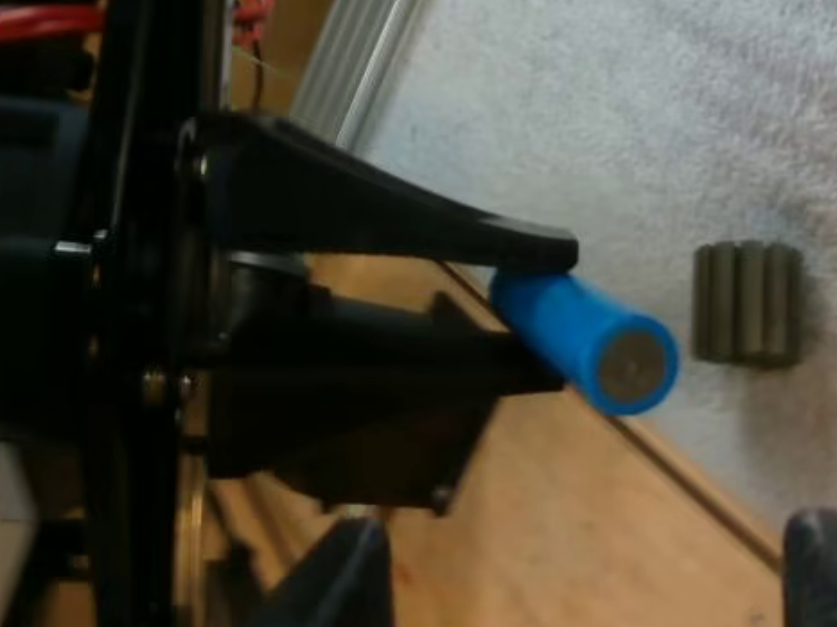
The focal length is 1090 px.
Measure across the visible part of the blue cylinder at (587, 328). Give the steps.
Actual size ≈ 1.7 cm
Edge pixels: (553, 365), (613, 301)
Apparent size = √((613 - 553)² + (365 - 301)²) = 88 px
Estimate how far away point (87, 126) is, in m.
0.20
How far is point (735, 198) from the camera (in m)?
0.44
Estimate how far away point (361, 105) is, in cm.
66.8
